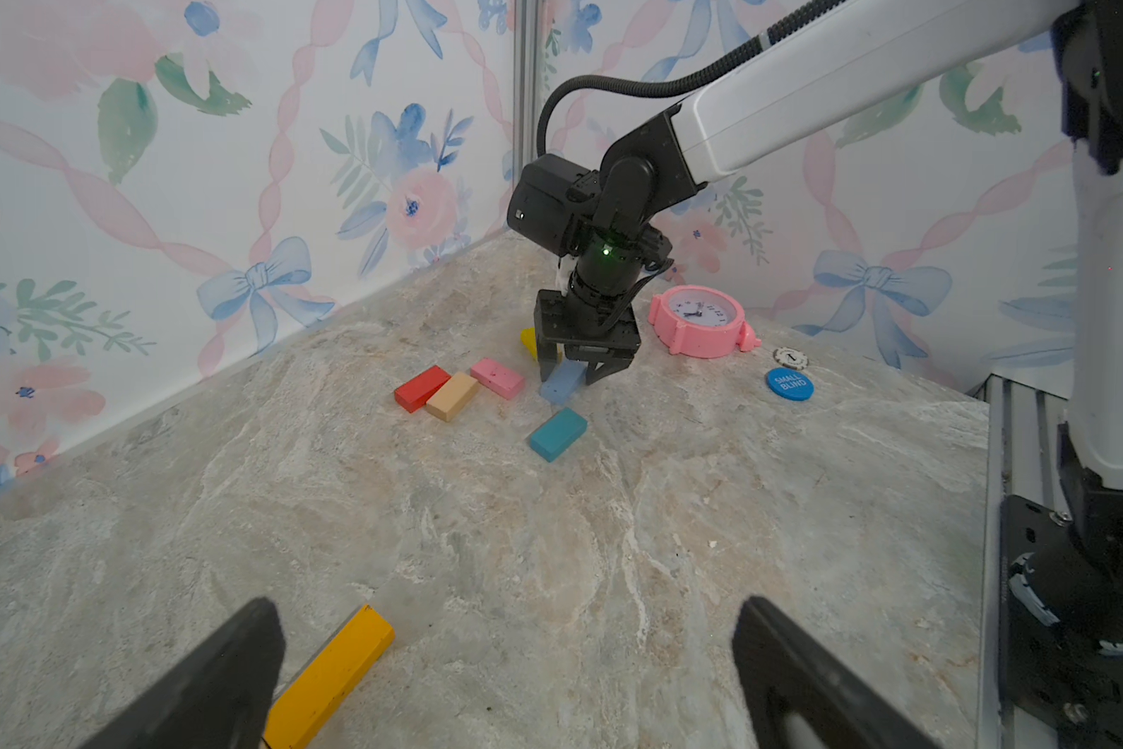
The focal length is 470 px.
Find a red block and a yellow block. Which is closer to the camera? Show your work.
Red block: at (414, 393), depth: about 52.6 cm
Yellow block: at (306, 705), depth: about 30.4 cm
Comparison: 30.4 < 52.6
Closer: yellow block
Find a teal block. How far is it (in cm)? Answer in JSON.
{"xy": [560, 432], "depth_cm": 48.6}
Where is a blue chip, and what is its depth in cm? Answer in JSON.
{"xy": [791, 384], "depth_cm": 55.9}
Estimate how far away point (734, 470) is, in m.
0.468
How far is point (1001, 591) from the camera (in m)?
0.379
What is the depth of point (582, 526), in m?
0.419
